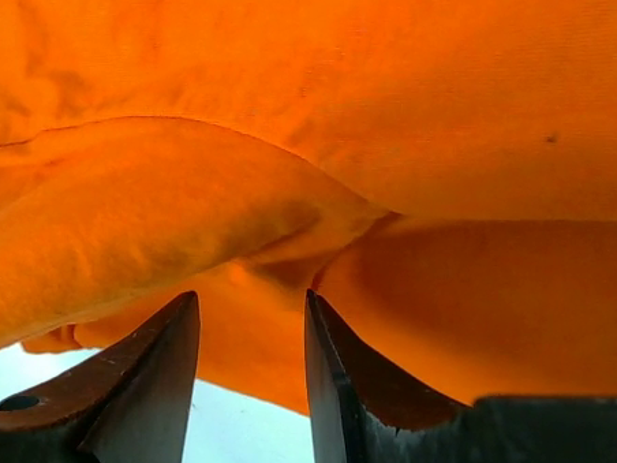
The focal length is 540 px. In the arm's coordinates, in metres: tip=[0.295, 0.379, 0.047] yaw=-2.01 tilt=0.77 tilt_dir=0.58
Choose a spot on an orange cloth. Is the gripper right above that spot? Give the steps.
Orange cloth: at (423, 122)
Where the gripper would land: (302, 273)
Gap right in the image ≈ 0.032 m
Gap up in the image ≈ 0.052 m
Image right, in the arm's axes = (cos(yaw), sin(yaw)) = (cos(-2.01), sin(-2.01)) = (-0.425, -0.905)
Image up, in the arm's axes = (-sin(yaw), cos(yaw)) = (0.905, -0.425)
Move = gap right × image right + gap up × image up = 0.032 × (-0.425, -0.905) + 0.052 × (0.905, -0.425) = (0.033, -0.051) m
Target = tip + move = (0.295, 0.379) + (0.033, -0.051) = (0.328, 0.328) m
Distance to move = √(0.033² + (-0.051)²) = 0.061 m
Lined up (within 0.02 m)? 0.061 ≥ 0.02, so no
